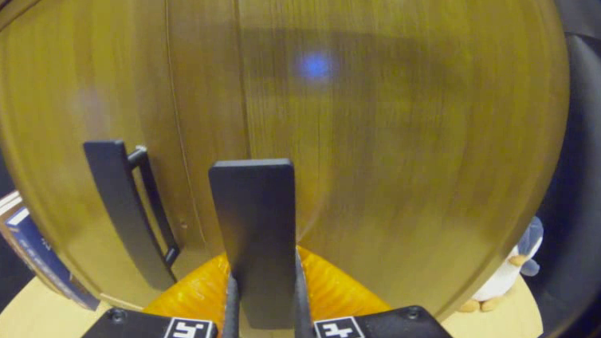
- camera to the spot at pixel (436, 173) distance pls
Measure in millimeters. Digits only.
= 133
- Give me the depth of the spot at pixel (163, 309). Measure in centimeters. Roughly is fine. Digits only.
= 7
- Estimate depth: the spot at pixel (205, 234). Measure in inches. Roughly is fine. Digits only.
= 7
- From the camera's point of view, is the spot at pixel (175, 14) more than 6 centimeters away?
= Yep
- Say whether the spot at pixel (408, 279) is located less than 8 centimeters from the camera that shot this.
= Nope
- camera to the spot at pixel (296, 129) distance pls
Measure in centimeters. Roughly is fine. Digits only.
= 12
